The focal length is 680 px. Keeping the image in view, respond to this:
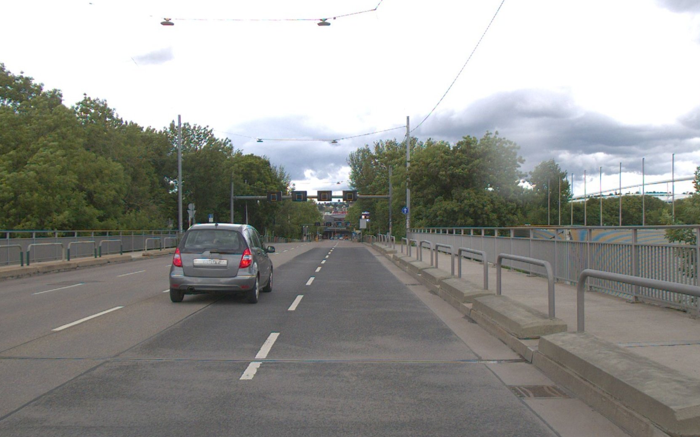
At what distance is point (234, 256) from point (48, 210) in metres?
26.3

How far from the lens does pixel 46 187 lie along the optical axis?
1406 inches

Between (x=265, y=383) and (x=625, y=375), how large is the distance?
131 inches

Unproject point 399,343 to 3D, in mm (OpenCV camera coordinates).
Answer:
(664, 1600, 9088)

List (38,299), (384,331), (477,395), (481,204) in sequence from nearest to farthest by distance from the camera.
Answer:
(477,395) → (384,331) → (38,299) → (481,204)

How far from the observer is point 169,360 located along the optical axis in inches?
309

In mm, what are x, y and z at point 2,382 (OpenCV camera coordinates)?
(-3376, 1516, 6637)

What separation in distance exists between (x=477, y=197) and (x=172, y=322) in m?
40.8

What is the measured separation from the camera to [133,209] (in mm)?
57335

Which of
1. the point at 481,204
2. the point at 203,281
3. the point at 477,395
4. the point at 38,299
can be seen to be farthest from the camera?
the point at 481,204

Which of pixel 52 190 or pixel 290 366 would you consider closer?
pixel 290 366

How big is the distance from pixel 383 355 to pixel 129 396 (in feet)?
10.5

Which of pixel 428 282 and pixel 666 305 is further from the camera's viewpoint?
pixel 428 282

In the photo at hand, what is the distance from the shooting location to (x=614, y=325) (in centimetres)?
931

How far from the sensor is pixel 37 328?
1025 cm

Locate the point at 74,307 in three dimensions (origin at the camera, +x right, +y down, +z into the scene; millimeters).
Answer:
(-5236, 1623, 12983)

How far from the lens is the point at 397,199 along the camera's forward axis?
249ft

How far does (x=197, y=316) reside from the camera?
1178 cm

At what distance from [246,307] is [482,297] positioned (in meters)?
4.51

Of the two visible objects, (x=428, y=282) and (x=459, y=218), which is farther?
(x=459, y=218)

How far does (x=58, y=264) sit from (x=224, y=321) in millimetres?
21432

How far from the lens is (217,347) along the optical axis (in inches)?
346

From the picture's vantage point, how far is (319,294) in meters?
15.8
